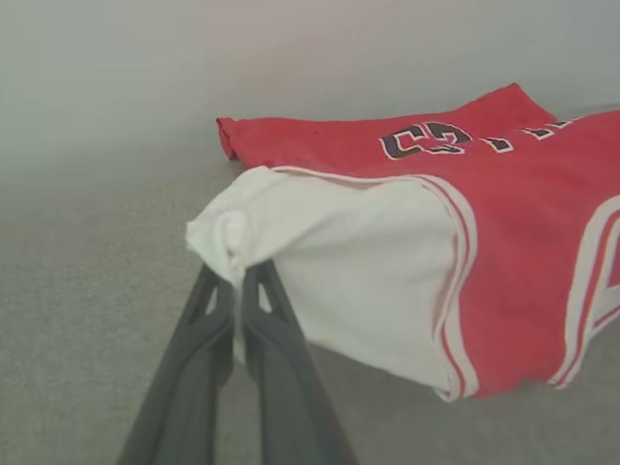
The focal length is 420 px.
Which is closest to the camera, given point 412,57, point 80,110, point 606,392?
point 606,392

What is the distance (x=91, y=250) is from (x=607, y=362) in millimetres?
331

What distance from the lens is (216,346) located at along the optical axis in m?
0.073

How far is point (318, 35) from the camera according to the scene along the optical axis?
1.461ft

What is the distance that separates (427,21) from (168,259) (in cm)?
39.9

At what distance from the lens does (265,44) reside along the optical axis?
43.3 centimetres

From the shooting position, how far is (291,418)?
64 millimetres

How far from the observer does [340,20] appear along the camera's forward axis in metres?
0.442

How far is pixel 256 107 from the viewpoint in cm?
48.3

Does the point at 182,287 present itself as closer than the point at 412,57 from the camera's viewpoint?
Yes

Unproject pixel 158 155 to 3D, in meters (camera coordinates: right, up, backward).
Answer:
(-0.184, 0.095, -0.486)

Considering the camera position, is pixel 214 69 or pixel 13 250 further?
pixel 214 69

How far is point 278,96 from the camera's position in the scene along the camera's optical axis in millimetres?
483

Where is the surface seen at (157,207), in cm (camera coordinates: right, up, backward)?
(-11.5, 2.0, -30.3)

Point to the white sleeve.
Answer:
[344, 260]

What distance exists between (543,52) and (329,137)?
35.0 centimetres

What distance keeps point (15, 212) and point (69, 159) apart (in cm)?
19.5

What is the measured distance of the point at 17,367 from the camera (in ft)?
0.655
